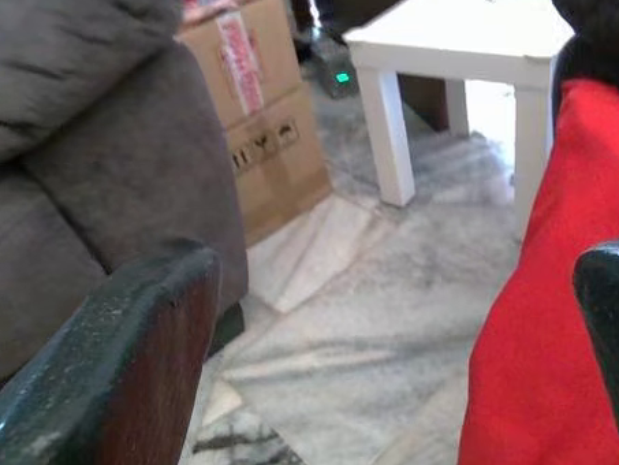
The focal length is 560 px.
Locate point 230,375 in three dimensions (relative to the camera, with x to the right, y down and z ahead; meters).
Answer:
(-0.122, 0.221, 0.874)

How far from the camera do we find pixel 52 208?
25.38 inches

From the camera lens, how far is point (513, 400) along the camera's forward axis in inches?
15.58

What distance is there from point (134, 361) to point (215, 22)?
2.989ft

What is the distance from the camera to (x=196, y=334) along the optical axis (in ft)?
0.298

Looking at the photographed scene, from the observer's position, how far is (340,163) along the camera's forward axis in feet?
4.082

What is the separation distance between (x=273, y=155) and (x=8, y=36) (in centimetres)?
53.3

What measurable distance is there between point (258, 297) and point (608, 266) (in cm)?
91.6

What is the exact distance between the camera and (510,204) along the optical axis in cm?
100.3

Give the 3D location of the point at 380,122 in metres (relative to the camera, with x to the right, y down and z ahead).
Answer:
(0.125, -0.194, 0.971)

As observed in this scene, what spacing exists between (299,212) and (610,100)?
77.6 centimetres

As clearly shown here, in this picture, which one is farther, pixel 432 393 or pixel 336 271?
pixel 336 271

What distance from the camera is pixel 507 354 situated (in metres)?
0.403

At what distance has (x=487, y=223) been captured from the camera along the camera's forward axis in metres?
0.981

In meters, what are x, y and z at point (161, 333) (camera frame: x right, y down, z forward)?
(-0.019, 0.013, 0.074)

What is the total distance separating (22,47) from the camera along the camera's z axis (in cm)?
55.8

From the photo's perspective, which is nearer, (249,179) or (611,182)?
(611,182)

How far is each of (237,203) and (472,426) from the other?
0.495 metres

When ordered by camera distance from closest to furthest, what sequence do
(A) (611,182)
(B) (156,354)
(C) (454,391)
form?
(B) (156,354)
(A) (611,182)
(C) (454,391)

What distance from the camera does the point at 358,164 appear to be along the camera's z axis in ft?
4.009

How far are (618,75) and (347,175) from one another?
818 millimetres

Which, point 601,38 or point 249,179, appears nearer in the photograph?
point 601,38

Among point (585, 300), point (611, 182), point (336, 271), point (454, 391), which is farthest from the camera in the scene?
point (336, 271)
